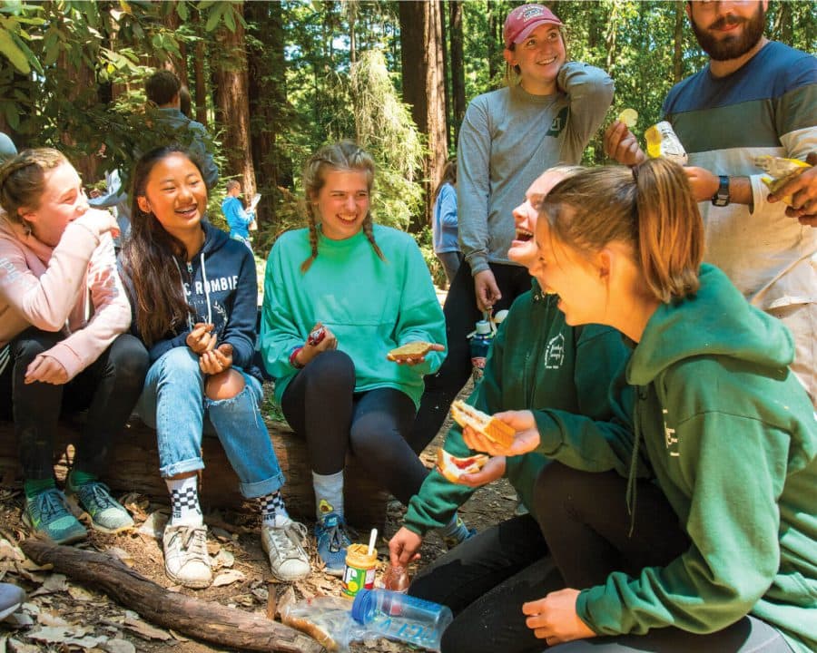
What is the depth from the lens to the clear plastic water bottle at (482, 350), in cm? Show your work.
Edges: (492, 320), (474, 381)
Physical size across the line of sight ≈ 29.4 cm
Size in the image = √((492 − 474)² + (381 − 320)²) = 64 px
Focal length ≈ 740 px
Depth = focal length × physical size ÷ size in the image = 740 × 29.4 ÷ 64 = 339.9 cm
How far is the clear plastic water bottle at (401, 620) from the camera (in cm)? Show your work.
Edges: (352, 603), (445, 630)
Physical size across the line of sight ≈ 29.9 cm
Size in the image = √((445 − 352)² + (630 − 603)²) = 97 px
Depth = focal length × physical size ÷ size in the image = 740 × 29.9 ÷ 97 = 228.1 cm
